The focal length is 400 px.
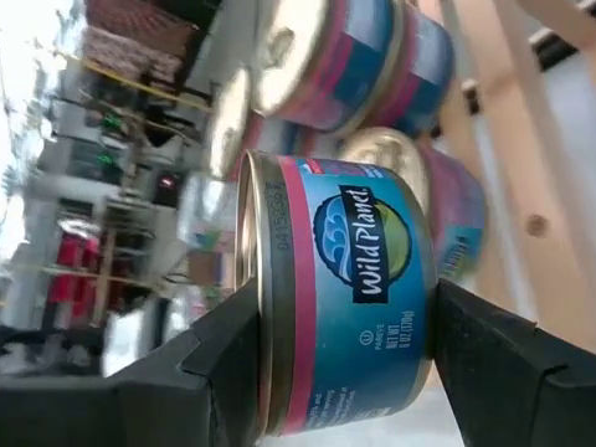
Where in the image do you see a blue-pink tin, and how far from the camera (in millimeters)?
(335,292), 89 millimeters

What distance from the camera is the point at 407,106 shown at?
21.9cm

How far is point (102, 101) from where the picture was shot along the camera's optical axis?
4.363 metres

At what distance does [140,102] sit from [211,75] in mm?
831

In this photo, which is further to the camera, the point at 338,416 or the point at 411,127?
the point at 411,127

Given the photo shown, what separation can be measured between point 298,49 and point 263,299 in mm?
164

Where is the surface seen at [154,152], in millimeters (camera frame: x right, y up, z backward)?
(-1624, 812, -4610)

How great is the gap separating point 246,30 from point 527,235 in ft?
12.604

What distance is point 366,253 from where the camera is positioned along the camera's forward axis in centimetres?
9.3

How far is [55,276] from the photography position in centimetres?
452.8

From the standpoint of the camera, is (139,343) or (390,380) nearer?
(390,380)

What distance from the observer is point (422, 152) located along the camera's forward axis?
0.184m

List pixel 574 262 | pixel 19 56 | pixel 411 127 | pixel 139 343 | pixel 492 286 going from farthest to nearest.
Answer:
pixel 19 56
pixel 139 343
pixel 411 127
pixel 492 286
pixel 574 262

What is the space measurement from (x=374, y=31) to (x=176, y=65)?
442.3 centimetres

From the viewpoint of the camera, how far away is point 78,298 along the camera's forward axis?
459.4 centimetres

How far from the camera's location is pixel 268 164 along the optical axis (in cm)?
10.1

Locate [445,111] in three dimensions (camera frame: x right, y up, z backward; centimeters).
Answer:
(8.3, 6.3, -22.2)

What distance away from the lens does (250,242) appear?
133 millimetres
